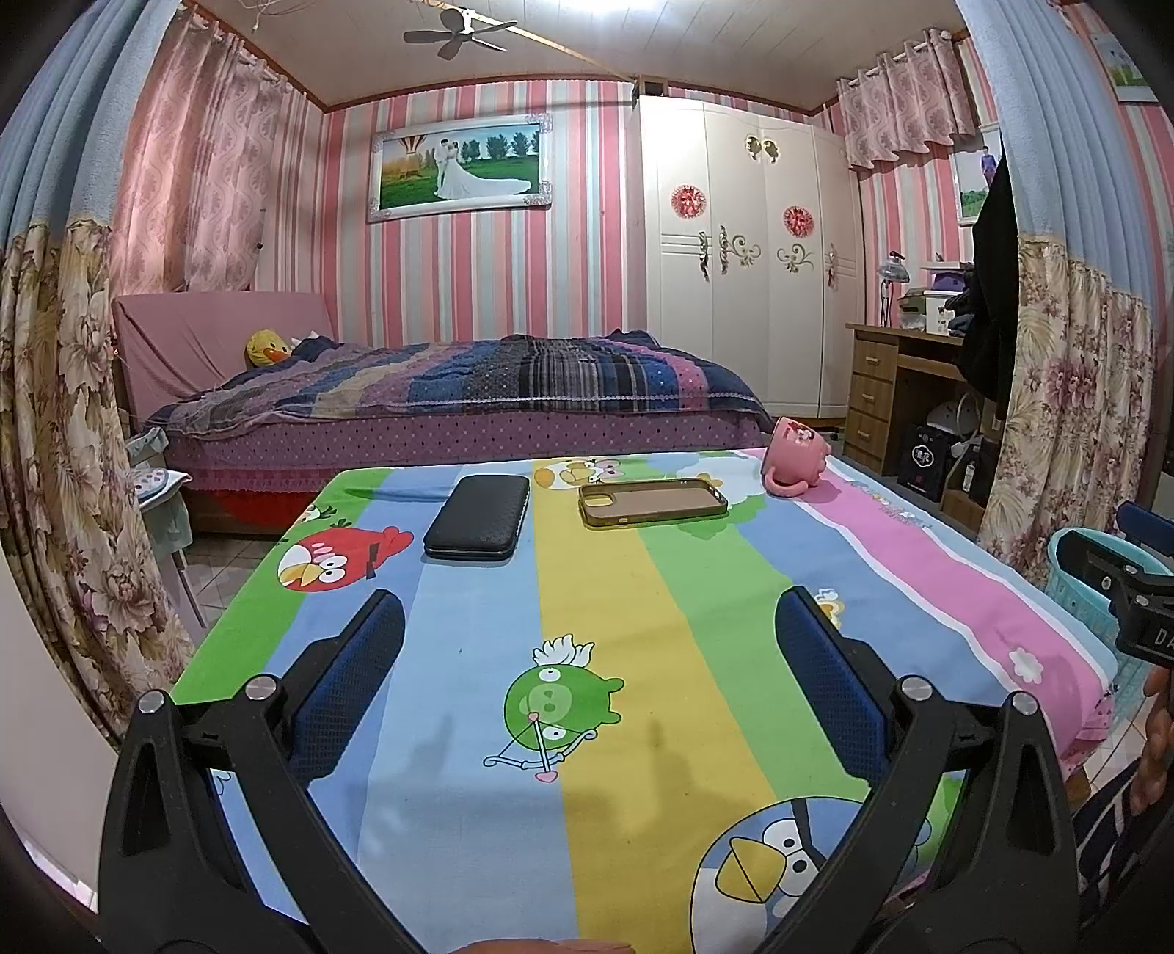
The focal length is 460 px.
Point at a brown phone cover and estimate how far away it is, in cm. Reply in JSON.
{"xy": [652, 501], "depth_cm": 47.6}
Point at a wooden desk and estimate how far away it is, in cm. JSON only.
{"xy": [892, 382], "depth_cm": 183.6}
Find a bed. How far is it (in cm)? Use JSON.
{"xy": [454, 390], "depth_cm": 123.3}
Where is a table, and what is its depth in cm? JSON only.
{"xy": [610, 610], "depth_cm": 31.0}
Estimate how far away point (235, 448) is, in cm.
115.8
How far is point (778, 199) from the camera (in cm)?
234.1
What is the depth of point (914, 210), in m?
1.896
